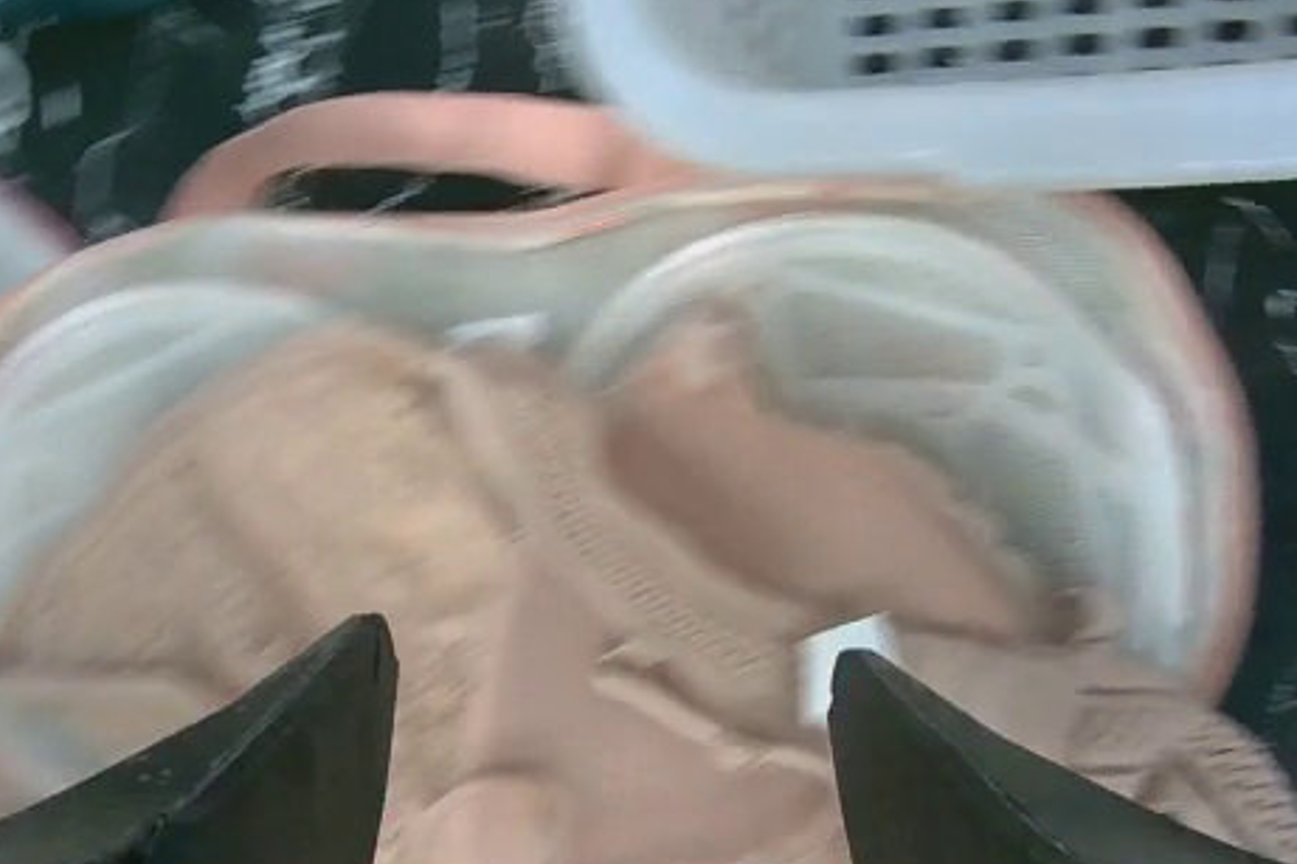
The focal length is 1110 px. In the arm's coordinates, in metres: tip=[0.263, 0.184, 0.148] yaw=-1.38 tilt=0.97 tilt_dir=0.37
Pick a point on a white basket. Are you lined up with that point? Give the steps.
White basket: at (1011, 15)
Where the gripper would land if it went straight down: (710, 653)
Gap right in the image ≈ 0.069 m
Gap up in the image ≈ 0.152 m
Image right, in the arm's axes = (cos(yaw), sin(yaw)) = (cos(-1.38), sin(-1.38)) = (0.190, -0.982)
Image up, in the arm's axes = (-sin(yaw), cos(yaw)) = (0.982, 0.190)
Move = gap right × image right + gap up × image up = 0.069 × (0.190, -0.982) + 0.152 × (0.982, 0.190) = (0.162, -0.039) m
Target = tip + move = (0.263, 0.184) + (0.162, -0.039) = (0.425, 0.145) m
Distance to move = √(0.162² + (-0.039)²) = 0.167 m
Lined up (within 0.02 m)? 0.167 ≥ 0.02, so no
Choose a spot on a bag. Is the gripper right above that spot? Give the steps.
Bag: at (1017, 339)
Where the gripper would land if it went straight down: (710, 653)
Gap right in the image ≈ 0.064 m
Gap up in the image ≈ 0.065 m
Image right, in the arm's axes = (cos(yaw), sin(yaw)) = (cos(-1.38), sin(-1.38)) = (0.190, -0.982)
Image up, in the arm's axes = (-sin(yaw), cos(yaw)) = (0.982, 0.190)
Move = gap right × image right + gap up × image up = 0.064 × (0.190, -0.982) + 0.065 × (0.982, 0.190) = (0.076, -0.050) m
Target = tip + move = (0.263, 0.184) + (0.076, -0.050) = (0.339, 0.134) m
Distance to move = √(0.076² + (-0.050)²) = 0.091 m
Lined up (within 0.02 m)? 0.091 ≥ 0.02, so no
